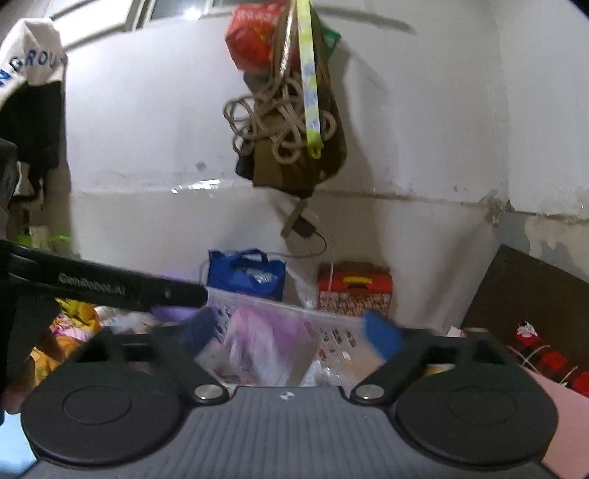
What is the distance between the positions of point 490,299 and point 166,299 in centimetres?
110.0

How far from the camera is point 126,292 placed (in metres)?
0.124

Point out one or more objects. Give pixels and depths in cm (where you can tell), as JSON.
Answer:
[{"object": "basket", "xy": [331, 324], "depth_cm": 30.0}, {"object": "purple plastic-wrapped pack", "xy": [268, 342]}, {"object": "dark headboard", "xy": [533, 294]}]

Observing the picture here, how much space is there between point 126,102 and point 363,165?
902 mm

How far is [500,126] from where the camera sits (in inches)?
31.72

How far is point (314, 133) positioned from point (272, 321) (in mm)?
426

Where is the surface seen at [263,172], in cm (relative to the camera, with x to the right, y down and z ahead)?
(-7.1, -17.9, 65.7)

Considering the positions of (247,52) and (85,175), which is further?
(85,175)

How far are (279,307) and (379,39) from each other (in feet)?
3.248

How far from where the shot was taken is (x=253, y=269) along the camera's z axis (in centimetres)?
86.0

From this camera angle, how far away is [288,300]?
0.962 metres

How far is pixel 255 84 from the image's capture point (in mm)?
785

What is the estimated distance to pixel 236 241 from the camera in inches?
35.96

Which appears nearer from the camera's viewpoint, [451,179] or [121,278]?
[121,278]

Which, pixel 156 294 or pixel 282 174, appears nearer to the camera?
pixel 156 294

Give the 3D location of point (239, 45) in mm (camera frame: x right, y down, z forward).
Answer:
(-144, -550, 595)

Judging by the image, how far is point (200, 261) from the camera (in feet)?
3.041

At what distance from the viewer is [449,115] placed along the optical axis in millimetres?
813
